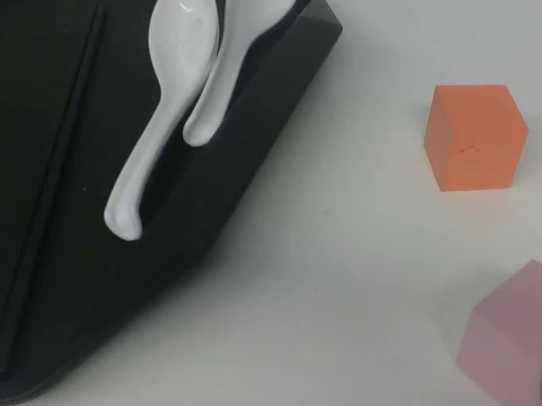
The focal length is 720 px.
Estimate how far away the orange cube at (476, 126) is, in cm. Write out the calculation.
Real size ≈ 4.6 cm
Edge pixels: (476, 86), (476, 189)
Size in pixels = 189 − 86 = 103 px
Distance from the camera = focal length × real size ÷ size in pixels = 720 × 4.6 ÷ 103 = 32.2 cm
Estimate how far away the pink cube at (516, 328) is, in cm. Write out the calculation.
Real size ≈ 4.9 cm
Edge pixels: (496, 400), (536, 261)
Size in pixels = √((536 − 496)² + (400 − 261)²) = 145 px
Distance from the camera = focal length × real size ÷ size in pixels = 720 × 4.9 ÷ 145 = 24.3 cm
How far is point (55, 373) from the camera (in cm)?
23.8
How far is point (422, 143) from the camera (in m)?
0.35
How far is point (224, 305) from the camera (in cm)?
27.1
